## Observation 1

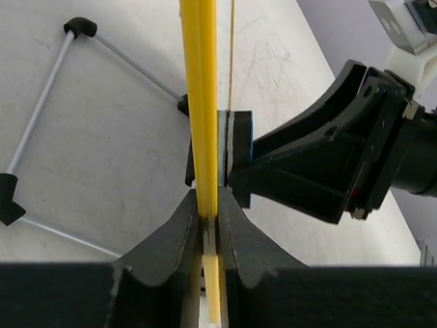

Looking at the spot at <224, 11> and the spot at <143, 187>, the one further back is the spot at <224, 11>.
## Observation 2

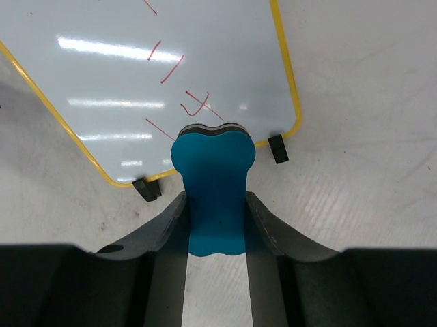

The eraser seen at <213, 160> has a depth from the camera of thirteen centimetres.
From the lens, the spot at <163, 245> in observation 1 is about nine centimetres away.
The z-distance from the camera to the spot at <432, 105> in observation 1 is seventy-three centimetres.
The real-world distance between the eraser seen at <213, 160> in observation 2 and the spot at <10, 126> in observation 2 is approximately thirty-seven centimetres.
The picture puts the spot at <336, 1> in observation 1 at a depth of seventy-six centimetres.
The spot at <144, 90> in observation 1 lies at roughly thirty centimetres from the camera.
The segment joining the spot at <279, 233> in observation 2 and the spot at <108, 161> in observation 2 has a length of twenty-three centimetres.
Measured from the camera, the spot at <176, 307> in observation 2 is ten centimetres away.
